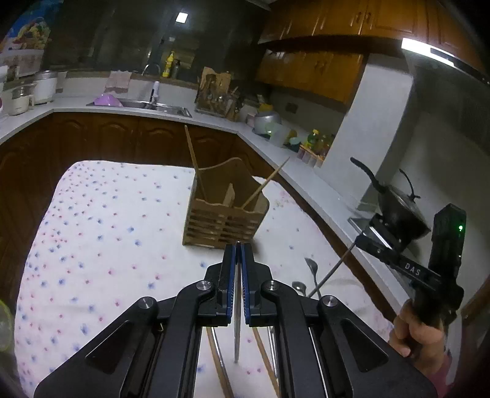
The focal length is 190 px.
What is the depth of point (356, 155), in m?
0.817
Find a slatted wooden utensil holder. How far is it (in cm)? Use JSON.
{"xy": [216, 221], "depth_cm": 35.6}
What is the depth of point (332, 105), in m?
1.083
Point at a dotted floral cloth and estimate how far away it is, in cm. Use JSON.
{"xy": [107, 246], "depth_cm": 29.3}
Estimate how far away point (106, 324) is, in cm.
18.1
